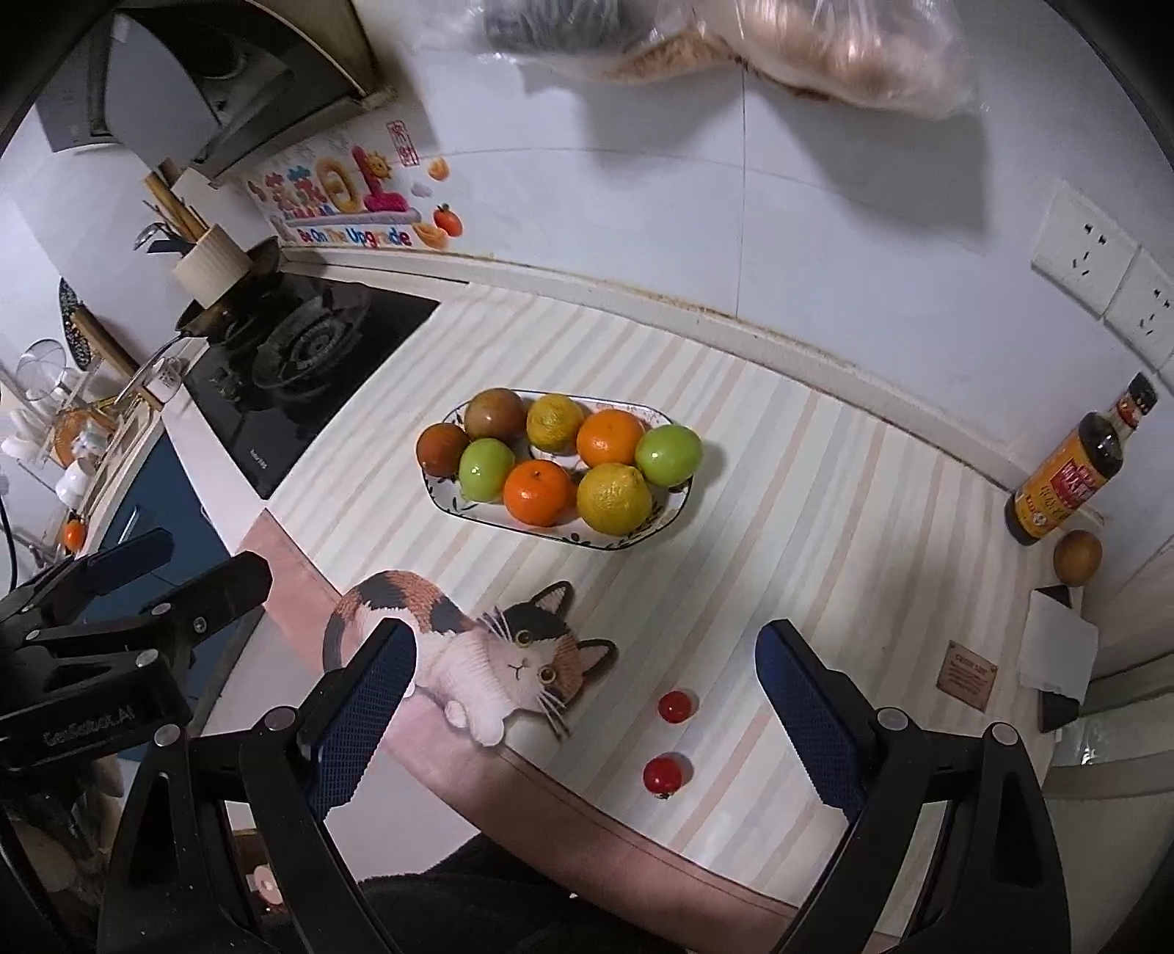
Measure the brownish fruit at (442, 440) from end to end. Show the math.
Actual size: about 5.3 cm
Edges: (430, 474), (450, 423)
Apparent size = sqrt((450 - 430)^2 + (474 - 423)^2) = 55 px
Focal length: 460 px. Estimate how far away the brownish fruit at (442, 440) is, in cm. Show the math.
Distance = focal length * actual size / apparent size = 460 * 5.3 / 55 = 44.3 cm
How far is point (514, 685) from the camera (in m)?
0.368
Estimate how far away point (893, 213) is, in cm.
25.1
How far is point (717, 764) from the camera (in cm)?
30.8
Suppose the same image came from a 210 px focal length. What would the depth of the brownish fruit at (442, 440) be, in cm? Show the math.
Distance = focal length * actual size / apparent size = 210 * 5.3 / 55 = 20.2 cm
